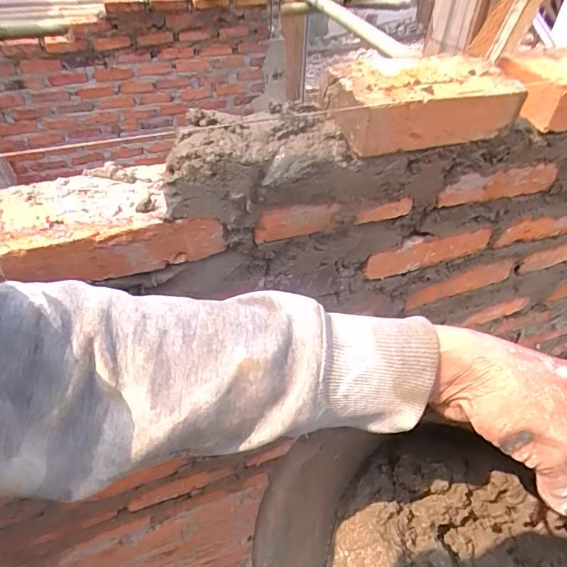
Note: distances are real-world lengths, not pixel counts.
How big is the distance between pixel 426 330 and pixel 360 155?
0.154 meters

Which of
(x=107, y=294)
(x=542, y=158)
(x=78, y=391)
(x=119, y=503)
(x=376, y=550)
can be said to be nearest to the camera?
(x=78, y=391)

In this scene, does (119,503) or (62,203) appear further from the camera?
(119,503)

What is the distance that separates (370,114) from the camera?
32.4cm

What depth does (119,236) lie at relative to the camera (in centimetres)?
31.8

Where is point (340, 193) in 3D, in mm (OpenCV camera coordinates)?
(46, -72, 365)

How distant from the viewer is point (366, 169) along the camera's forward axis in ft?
1.171

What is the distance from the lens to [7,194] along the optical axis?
344 mm

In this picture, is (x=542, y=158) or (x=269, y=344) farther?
(x=542, y=158)

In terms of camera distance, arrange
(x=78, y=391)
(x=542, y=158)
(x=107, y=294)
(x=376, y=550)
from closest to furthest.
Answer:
(x=78, y=391) → (x=107, y=294) → (x=376, y=550) → (x=542, y=158)

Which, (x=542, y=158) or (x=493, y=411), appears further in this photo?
(x=542, y=158)

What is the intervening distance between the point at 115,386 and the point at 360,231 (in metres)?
0.255

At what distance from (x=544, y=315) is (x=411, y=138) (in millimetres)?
501

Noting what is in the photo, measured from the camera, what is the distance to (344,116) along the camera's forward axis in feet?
1.132

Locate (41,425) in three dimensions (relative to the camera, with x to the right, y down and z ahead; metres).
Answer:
(-0.115, 0.068, 0.216)

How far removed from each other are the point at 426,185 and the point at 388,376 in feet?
0.699

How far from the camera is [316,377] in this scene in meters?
0.239

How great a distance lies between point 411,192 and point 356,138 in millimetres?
85

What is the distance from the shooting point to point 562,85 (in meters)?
0.379

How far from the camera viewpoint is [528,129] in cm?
40.0

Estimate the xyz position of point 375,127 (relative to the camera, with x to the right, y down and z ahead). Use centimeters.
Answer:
(6.7, -11.4, 33.2)

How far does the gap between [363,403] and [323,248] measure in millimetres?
177

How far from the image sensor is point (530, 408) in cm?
24.2
